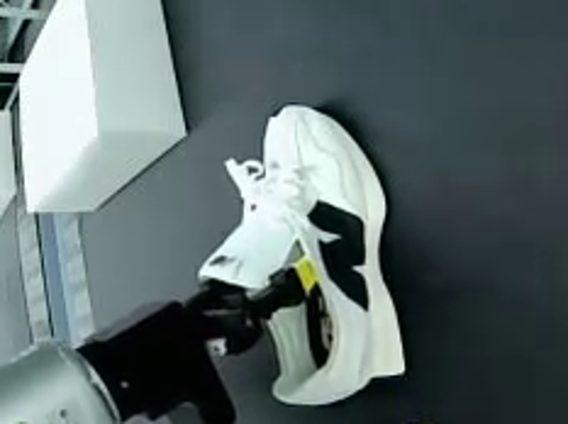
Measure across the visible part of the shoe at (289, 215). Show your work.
True span ≈ 27.4 cm
Endpoints: (277, 114), (312, 402)
Apparent span = √((312 - 277)² + (402 - 114)²) = 290 px
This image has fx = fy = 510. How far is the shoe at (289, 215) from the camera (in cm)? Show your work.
Distance = focal length · true span / apparent span = 510 · 27.4 / 290 = 48.2 cm
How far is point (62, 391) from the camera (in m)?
0.29
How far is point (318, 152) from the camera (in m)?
0.46
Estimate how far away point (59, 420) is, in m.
0.28
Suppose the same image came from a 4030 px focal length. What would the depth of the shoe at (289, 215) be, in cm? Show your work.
Distance = focal length · true span / apparent span = 4030 · 27.4 / 290 = 380.8 cm
